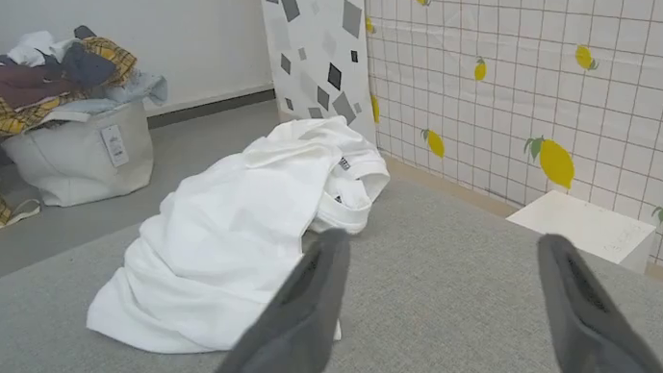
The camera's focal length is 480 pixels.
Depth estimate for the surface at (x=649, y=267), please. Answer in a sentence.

The camera sees the surface at (x=649, y=267) at a depth of 79.7 cm.

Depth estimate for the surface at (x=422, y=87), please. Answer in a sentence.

The camera sees the surface at (x=422, y=87) at a depth of 115.9 cm.

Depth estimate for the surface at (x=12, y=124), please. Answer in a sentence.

The camera sees the surface at (x=12, y=124) at a depth of 132.5 cm.

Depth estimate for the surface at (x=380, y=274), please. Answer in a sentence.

The camera sees the surface at (x=380, y=274) at a depth of 37.7 cm.

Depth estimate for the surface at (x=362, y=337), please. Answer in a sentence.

The camera sees the surface at (x=362, y=337) at a depth of 31.3 cm.

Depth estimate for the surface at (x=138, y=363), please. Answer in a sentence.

The camera sees the surface at (x=138, y=363) at a depth of 32.9 cm.

